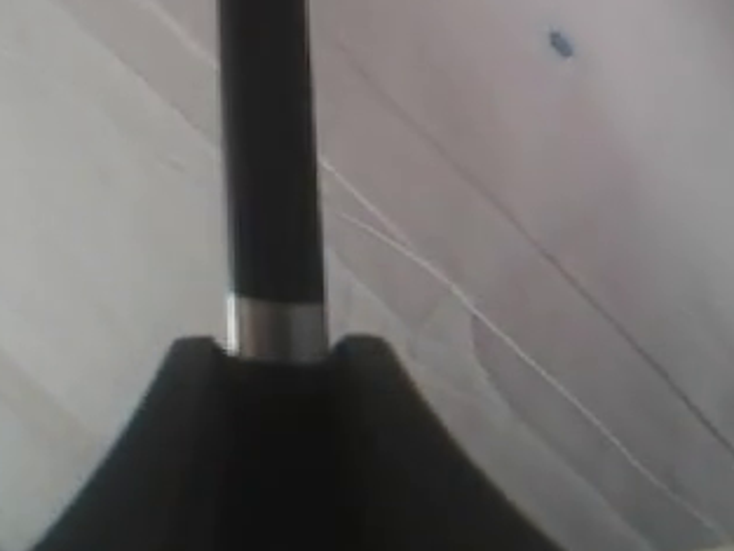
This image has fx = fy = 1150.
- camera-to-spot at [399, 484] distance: 9.1 cm
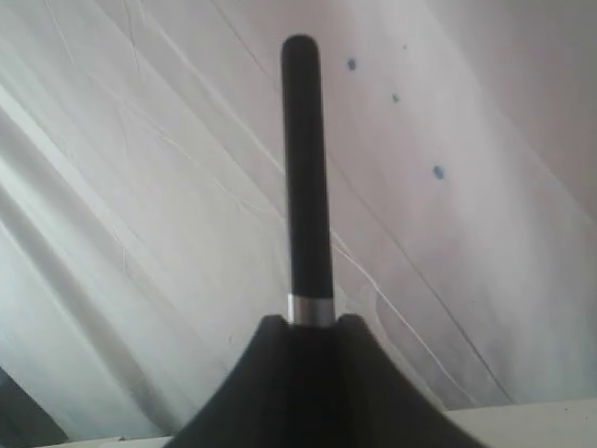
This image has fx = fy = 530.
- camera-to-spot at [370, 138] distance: 40.9 cm
